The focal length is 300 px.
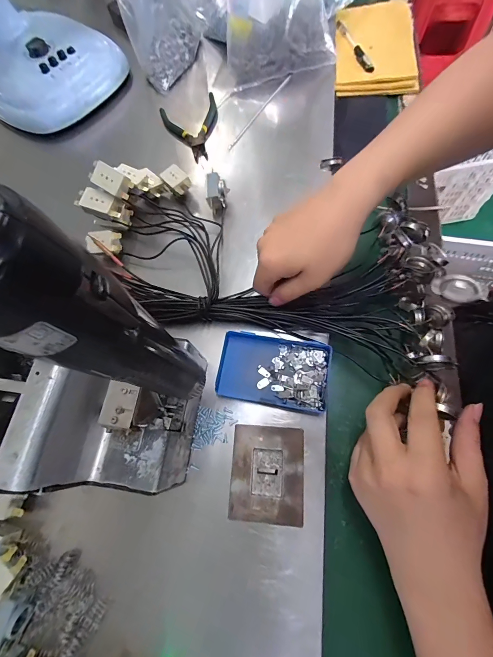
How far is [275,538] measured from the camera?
0.901 ft

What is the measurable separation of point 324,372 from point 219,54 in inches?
23.56

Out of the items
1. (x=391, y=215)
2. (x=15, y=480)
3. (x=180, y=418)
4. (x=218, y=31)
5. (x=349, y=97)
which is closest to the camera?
(x=15, y=480)

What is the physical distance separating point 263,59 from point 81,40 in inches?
12.36

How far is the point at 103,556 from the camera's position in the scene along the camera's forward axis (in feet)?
0.94

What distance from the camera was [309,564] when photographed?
0.27m

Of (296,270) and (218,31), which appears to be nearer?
(296,270)

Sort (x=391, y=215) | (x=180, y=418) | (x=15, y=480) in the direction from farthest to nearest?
(x=391, y=215) → (x=180, y=418) → (x=15, y=480)

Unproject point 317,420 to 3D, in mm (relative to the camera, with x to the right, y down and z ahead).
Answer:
(71, 92, 300)

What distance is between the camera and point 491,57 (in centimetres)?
26.3

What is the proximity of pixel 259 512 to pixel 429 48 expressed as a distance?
2.13m

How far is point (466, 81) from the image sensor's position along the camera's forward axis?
0.27 m

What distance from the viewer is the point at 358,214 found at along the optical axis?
0.26 meters

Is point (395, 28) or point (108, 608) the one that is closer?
point (108, 608)

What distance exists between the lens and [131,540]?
291mm

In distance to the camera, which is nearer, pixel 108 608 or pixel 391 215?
pixel 108 608

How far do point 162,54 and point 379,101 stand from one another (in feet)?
1.25

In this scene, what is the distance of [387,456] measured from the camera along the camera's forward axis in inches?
8.65

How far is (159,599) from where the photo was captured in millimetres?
266

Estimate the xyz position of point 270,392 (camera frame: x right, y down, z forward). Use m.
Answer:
(0.026, 0.067, 0.316)

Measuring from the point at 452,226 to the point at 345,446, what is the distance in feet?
4.76

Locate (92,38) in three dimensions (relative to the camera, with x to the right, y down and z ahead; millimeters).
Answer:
(-266, -501, 522)

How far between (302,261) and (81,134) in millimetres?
520
